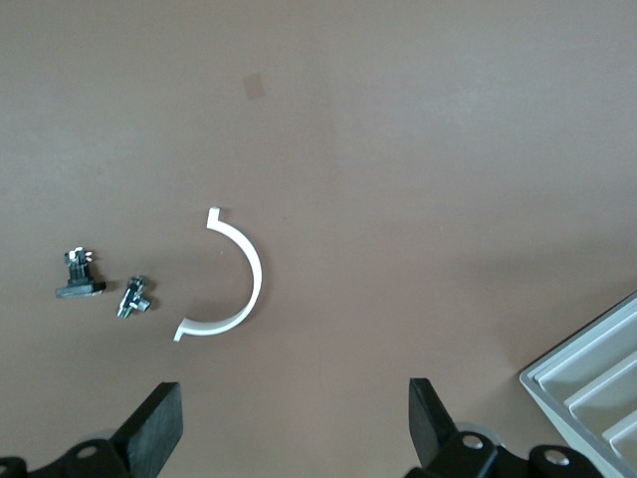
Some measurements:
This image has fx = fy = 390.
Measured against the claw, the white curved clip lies left.
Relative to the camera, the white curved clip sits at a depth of 21.5 inches.
